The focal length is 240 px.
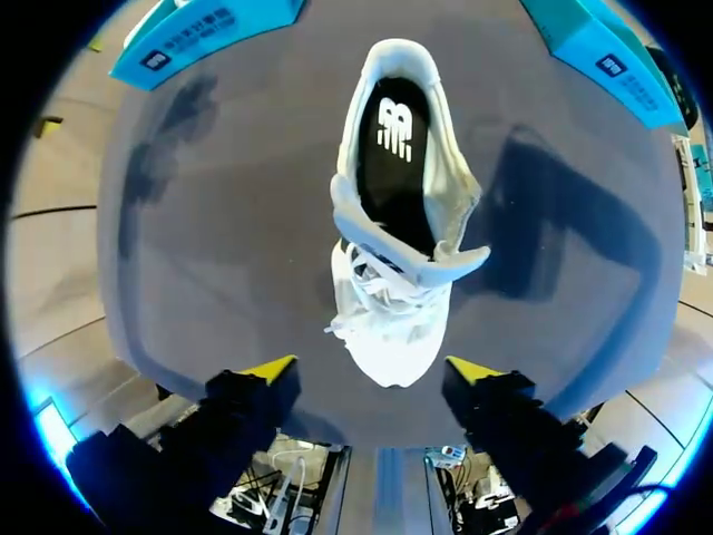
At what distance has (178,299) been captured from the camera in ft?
0.868

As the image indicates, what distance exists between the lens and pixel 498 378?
0.244 feet

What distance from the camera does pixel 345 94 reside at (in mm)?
205

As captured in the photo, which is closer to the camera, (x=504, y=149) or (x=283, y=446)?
(x=504, y=149)

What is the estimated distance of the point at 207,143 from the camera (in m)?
0.221

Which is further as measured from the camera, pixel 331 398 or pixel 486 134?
pixel 331 398

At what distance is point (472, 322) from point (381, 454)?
540 millimetres

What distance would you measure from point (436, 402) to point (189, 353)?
38.2 cm

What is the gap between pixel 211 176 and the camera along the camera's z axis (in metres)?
0.230

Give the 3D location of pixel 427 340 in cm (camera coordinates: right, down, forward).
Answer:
(4.5, 5.4, 18.3)

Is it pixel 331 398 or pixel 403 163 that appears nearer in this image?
pixel 403 163

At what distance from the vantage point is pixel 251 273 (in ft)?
0.817

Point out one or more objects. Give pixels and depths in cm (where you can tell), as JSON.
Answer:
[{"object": "laces", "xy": [373, 279]}, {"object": "black insole", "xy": [390, 167], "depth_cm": 18.7}]

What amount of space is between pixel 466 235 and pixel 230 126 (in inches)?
12.52

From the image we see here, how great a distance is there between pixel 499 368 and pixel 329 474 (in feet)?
3.803

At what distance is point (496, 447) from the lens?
5.7 centimetres

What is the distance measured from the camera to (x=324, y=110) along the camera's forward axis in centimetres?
21.0

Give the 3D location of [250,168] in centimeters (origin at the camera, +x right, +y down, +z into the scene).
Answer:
(-14.1, -12.3, 22.7)
